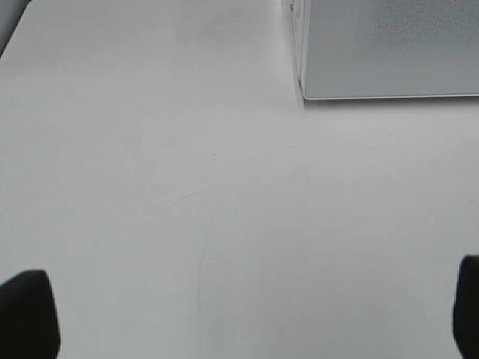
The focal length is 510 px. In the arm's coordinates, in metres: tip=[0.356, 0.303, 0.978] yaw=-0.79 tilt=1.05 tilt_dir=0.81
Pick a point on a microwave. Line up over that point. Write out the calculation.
Microwave: at (389, 27)
Spot straight below the gripper: below the picture
Error right in the picture ≈ 0.114 m
Error up in the picture ≈ 0.351 m
Picture right, in the arm's axes = (cos(yaw), sin(yaw)) = (cos(-0.79), sin(-0.79)) = (0.704, -0.710)
Picture up, in the arm's axes = (-sin(yaw), cos(yaw)) = (0.710, 0.704)
Move = error right × picture right + error up × picture up = 0.114 × (0.704, -0.710) + 0.351 × (0.710, 0.704) = (0.329, 0.166) m
Target = tip + move = (0.356, 0.303) + (0.329, 0.166) = (0.685, 0.469) m
Length of the move = √(0.329² + 0.166²) = 0.369 m
Lined up before moving (within 0.02 m)? 0.369 ≥ 0.02, so no
